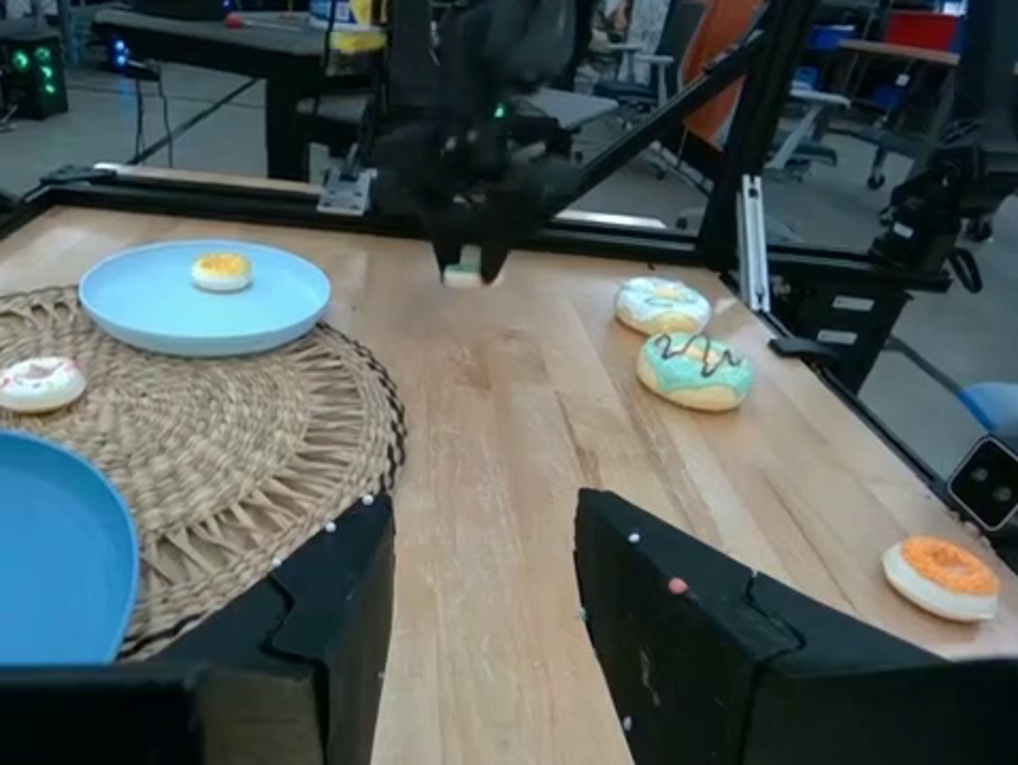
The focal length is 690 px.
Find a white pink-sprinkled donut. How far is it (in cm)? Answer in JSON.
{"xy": [41, 382], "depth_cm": 39.9}
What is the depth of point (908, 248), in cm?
76.4
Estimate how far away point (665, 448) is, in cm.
44.6
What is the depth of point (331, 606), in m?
0.068
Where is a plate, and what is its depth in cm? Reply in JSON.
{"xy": [145, 305], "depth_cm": 52.0}
